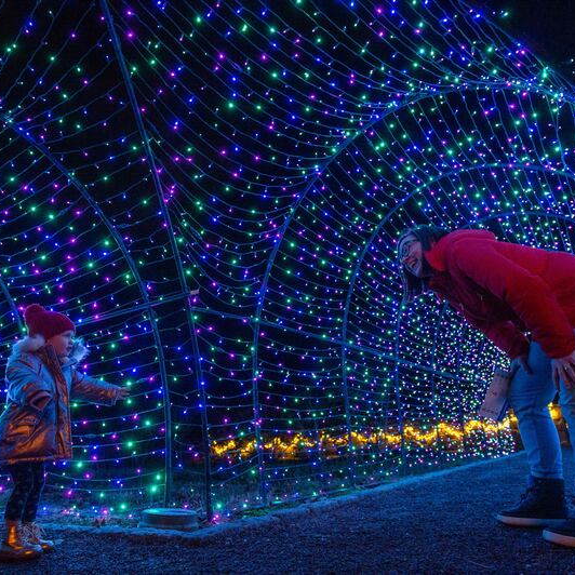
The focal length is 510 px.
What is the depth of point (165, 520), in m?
3.09
